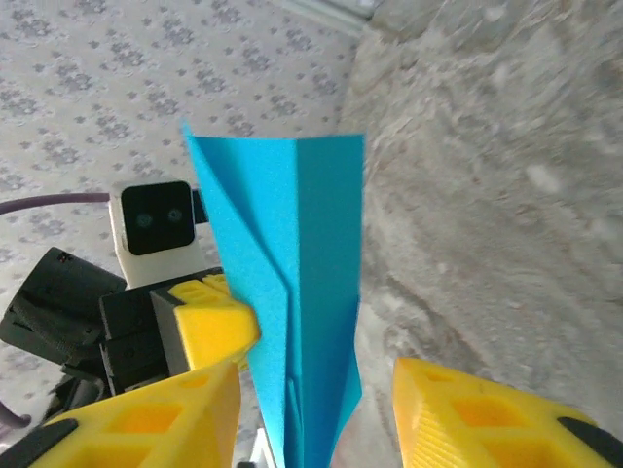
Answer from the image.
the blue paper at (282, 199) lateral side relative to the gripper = left
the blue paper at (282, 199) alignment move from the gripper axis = left: 0.012 m, up: 0.025 m
